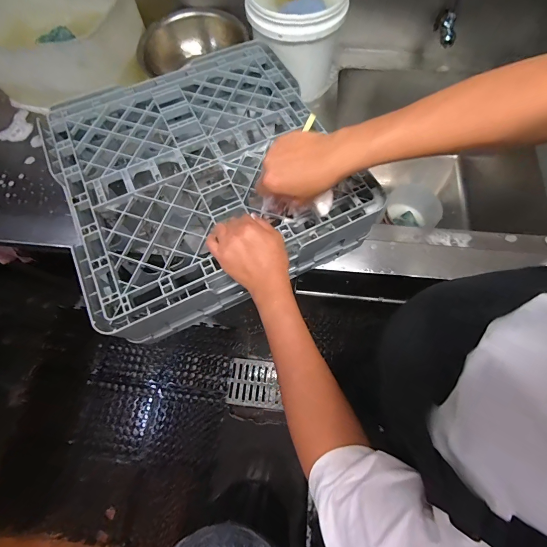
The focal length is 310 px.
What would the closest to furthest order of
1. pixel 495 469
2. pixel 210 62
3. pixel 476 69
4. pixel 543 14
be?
pixel 495 469 < pixel 210 62 < pixel 543 14 < pixel 476 69

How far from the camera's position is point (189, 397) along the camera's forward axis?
1.345 metres

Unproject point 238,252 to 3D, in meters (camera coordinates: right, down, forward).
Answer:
(-0.050, -0.030, 0.437)

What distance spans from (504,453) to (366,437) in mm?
165

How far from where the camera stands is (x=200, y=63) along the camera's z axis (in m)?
0.640

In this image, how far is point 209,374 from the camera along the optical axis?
138.4 cm

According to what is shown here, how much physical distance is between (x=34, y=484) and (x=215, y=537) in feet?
2.959

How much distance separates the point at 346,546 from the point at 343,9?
868mm

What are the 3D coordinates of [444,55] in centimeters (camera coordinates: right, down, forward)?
(47.2, -60.1, 84.0)

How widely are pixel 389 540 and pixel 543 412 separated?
0.144 m

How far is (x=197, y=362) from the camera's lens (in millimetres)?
1405

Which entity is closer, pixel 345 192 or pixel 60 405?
pixel 345 192

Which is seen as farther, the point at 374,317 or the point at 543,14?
the point at 374,317

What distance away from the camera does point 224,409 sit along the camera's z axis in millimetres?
1341

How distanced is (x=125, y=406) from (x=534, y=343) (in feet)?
4.756

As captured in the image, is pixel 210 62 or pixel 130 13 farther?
pixel 130 13

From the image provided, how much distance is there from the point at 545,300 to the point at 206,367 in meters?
1.328

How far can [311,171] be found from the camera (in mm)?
370

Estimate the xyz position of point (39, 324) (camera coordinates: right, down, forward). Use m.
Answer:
(-1.059, 0.229, 1.388)

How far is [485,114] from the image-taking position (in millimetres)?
293

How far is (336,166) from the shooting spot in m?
0.359

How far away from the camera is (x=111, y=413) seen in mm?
1288

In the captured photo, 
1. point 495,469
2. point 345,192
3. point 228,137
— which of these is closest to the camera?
point 495,469
